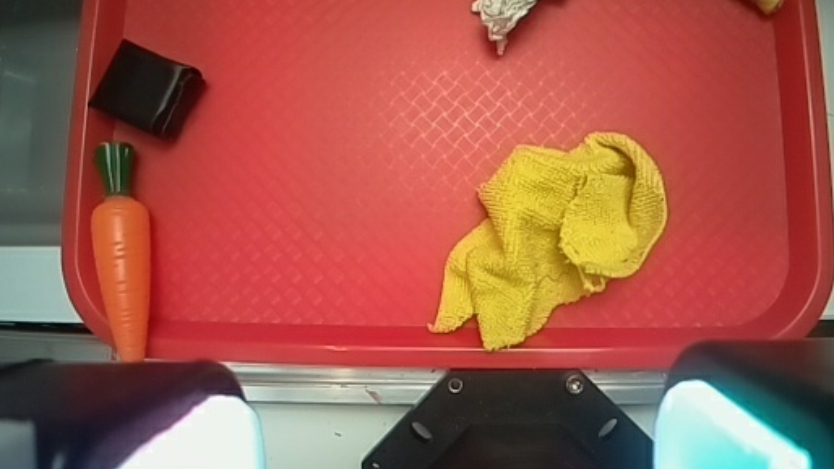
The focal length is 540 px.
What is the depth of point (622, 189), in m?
0.26
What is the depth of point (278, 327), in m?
0.28
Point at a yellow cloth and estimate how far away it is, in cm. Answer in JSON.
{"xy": [560, 232], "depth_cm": 25.8}
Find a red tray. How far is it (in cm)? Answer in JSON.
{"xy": [352, 129], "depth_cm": 28.7}
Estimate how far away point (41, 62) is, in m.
0.31
